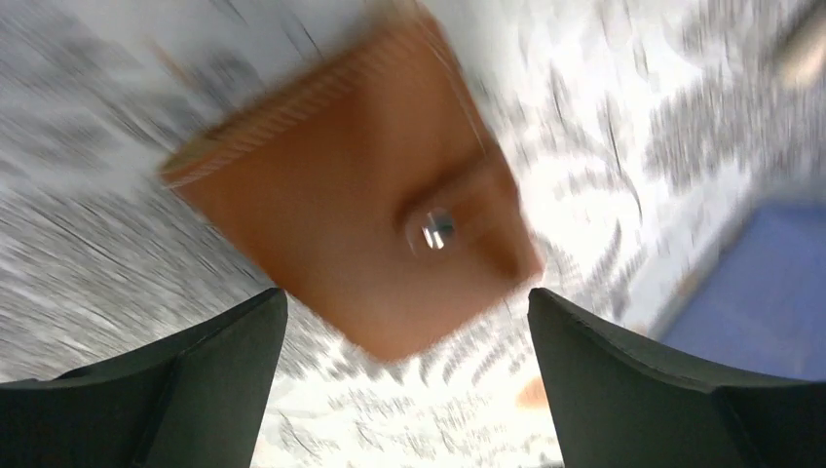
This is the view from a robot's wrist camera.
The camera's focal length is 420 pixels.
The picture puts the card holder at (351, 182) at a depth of 11 centimetres.
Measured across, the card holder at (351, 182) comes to 8 centimetres.
